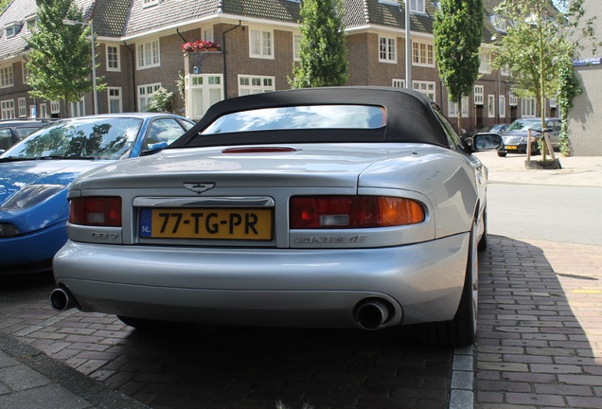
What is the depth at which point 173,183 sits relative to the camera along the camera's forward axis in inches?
117

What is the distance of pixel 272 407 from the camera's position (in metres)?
2.94

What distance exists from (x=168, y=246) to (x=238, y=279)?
44 centimetres

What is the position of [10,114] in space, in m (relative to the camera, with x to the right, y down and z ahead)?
(-21.21, -6.61, 47.25)

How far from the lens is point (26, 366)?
3.48 meters

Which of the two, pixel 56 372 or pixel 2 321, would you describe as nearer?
pixel 56 372

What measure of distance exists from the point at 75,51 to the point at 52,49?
43.6 inches

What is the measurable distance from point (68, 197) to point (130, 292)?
0.78m

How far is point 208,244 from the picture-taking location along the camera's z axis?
9.57 ft

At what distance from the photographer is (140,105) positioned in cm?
3962

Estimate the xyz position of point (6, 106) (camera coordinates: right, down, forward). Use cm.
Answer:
(-2184, -726, 4788)

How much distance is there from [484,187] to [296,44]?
112ft

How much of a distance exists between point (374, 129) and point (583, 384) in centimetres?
176

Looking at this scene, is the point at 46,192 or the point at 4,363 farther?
the point at 46,192

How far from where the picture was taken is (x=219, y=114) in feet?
14.7

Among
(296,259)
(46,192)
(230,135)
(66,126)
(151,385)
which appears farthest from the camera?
(66,126)

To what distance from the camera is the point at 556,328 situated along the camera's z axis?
13.2 feet

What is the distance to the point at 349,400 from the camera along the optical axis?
2.98 metres

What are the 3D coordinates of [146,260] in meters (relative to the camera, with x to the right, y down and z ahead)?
(-0.70, 0.26, 2.93)

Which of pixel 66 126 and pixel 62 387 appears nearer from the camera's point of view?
pixel 62 387

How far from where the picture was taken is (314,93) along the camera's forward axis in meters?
4.35

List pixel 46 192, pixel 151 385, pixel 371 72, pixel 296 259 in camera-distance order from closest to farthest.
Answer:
pixel 296 259
pixel 151 385
pixel 46 192
pixel 371 72

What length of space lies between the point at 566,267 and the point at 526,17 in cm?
1493
